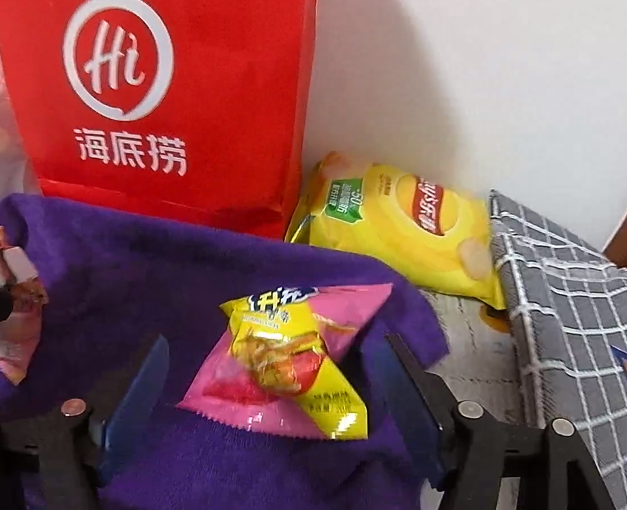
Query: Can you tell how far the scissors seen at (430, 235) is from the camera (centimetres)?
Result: I'd need a view that shows the scissors, and this one doesn't.
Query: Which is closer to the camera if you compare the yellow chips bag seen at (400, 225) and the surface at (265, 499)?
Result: The surface at (265, 499).
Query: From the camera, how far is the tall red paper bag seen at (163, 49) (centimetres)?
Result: 15.1cm.
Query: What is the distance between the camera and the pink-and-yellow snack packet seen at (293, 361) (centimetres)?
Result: 15.4cm.
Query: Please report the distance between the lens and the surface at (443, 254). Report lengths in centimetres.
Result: 25.8cm.
